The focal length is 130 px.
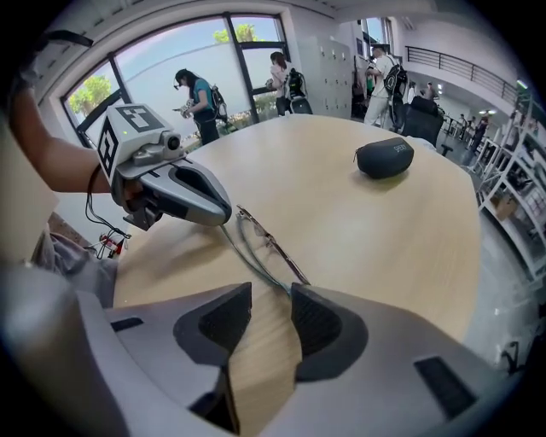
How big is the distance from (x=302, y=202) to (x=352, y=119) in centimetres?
350.3

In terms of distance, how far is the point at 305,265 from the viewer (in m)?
0.135

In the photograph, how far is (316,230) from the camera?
0.162m

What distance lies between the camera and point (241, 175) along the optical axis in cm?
29.2

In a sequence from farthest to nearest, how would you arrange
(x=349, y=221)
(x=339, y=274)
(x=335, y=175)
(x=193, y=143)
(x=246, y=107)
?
(x=246, y=107)
(x=193, y=143)
(x=335, y=175)
(x=349, y=221)
(x=339, y=274)

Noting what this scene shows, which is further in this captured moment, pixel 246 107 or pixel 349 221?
pixel 246 107

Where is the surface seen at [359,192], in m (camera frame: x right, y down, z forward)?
(0.147, -0.045, 0.189)

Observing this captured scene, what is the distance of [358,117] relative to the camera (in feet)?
7.420

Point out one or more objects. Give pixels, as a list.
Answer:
- glasses (273, 243)

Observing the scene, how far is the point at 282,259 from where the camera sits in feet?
0.479

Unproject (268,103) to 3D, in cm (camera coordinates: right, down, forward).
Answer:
(-5.0, -206.5, 185.8)

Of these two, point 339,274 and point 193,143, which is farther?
point 193,143

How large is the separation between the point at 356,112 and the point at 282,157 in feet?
11.913

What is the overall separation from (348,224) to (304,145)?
0.933ft

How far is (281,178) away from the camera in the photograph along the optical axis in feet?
0.824

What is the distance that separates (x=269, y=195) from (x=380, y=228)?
0.586 ft

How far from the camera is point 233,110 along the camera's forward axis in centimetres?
171.6

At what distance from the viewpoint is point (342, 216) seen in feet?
0.552
